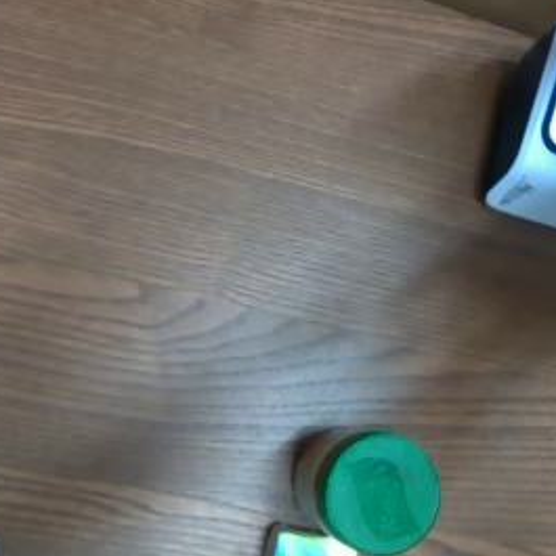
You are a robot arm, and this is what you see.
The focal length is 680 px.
the ribbed green lid grasp width	7 centimeters
